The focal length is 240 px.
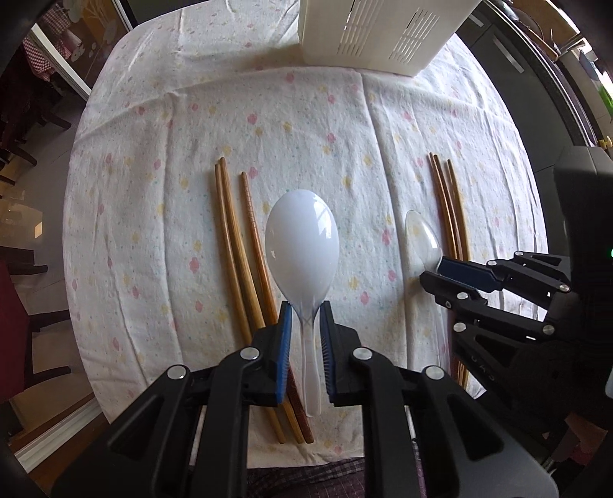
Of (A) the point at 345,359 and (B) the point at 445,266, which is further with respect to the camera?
(B) the point at 445,266

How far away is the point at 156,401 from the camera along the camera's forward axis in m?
0.052

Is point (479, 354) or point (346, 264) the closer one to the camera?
point (479, 354)

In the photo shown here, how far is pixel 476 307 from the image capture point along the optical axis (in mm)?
107

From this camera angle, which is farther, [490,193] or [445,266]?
[490,193]

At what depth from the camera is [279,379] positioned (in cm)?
7.1

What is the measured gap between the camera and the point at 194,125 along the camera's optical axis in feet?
0.539

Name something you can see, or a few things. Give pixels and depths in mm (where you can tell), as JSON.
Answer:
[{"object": "white slotted utensil basket", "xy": [376, 34]}, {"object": "white rice paddle", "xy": [302, 245], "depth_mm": 122}]

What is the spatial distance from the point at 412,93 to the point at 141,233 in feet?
0.928

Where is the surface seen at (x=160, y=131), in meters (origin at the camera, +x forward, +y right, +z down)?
(0.160, -0.127, -0.106)

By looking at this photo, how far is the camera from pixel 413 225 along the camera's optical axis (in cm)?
17.7

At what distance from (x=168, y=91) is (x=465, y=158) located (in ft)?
1.018

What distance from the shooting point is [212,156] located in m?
0.165

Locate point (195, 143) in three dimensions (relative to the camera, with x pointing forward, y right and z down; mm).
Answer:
(164, -89, -88)

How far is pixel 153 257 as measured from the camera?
15.4 cm

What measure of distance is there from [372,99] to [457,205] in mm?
127

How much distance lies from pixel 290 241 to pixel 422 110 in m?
0.200

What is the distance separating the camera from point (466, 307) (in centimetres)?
11.1
